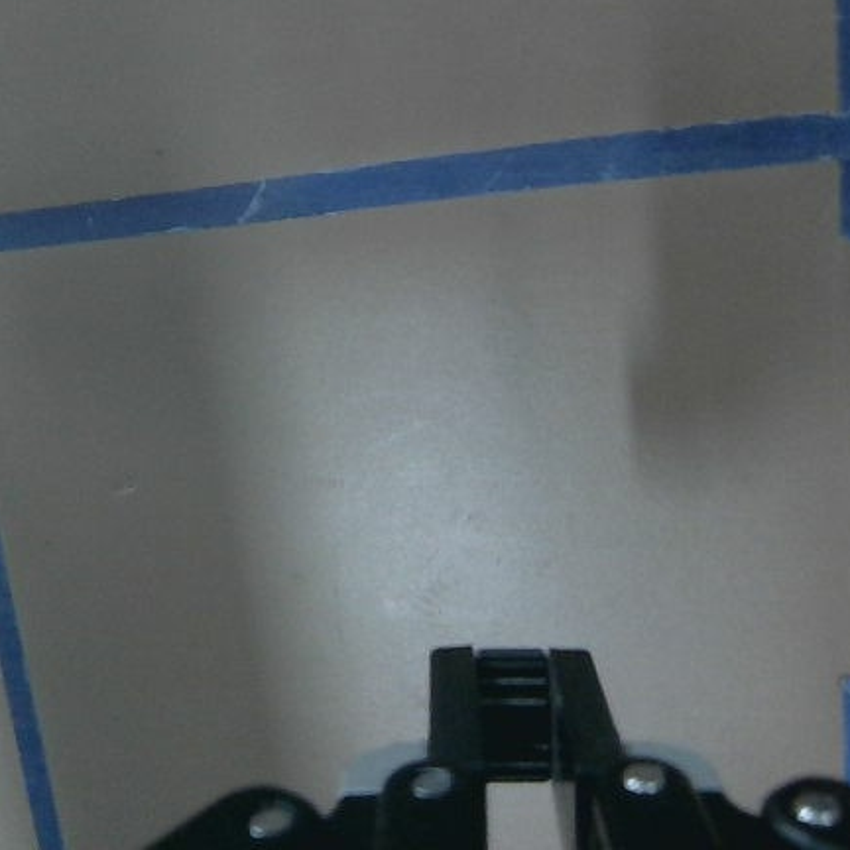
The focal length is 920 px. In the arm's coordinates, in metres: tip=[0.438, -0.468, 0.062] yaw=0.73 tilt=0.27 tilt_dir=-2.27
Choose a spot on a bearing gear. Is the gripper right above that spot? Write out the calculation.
Bearing gear: at (516, 666)
Going straight down, the gripper lands at: (510, 707)
Error right in the picture ≈ 0.003 m
Error up in the picture ≈ 0.011 m
Picture right, in the arm's axes = (cos(yaw), sin(yaw)) = (cos(0.73), sin(0.73)) = (0.745, 0.667)
Picture up, in the arm's axes = (-sin(yaw), cos(yaw)) = (-0.667, 0.745)
Move = error right · picture right + error up · picture up = 0.003 · (0.745, 0.667) + 0.011 · (-0.667, 0.745) = (-0.005, 0.010) m
New position = tip + move = (0.438, -0.468) + (-0.005, 0.010) = (0.433, -0.458) m
Length of the move = √((-0.005)² + 0.010²) = 0.011 m
Lined up (within 0.02 m)? 0.011 < 0.02, so yes
